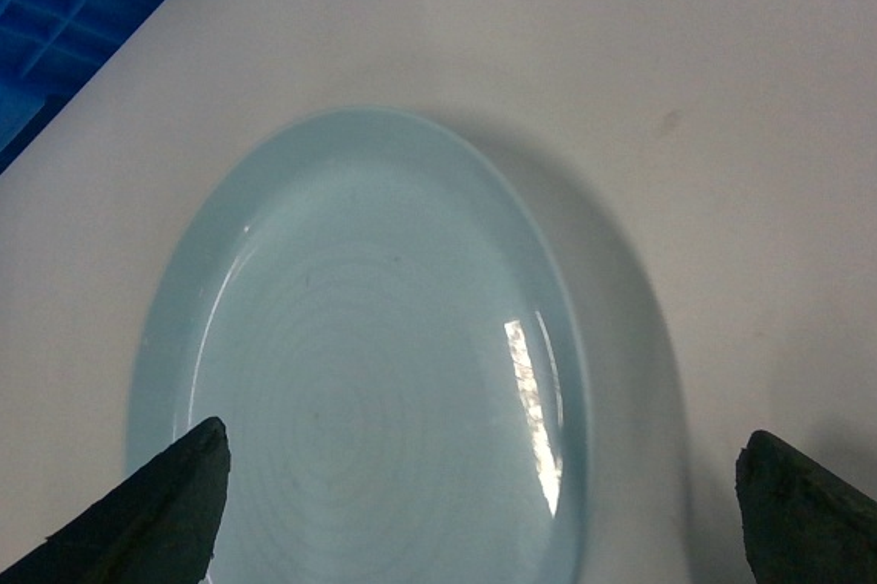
am i left of the crate
Format: JSON
=> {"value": false}
Homework: in the wrist camera image, how far above or below the gripper axis is the crate? (in centimeters) Format: JSON Positive means down.
=> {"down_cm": -4.8}
What forward advance puts the fingertips level with the crate? (in centimeters) Format: JSON
=> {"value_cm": 27.0}
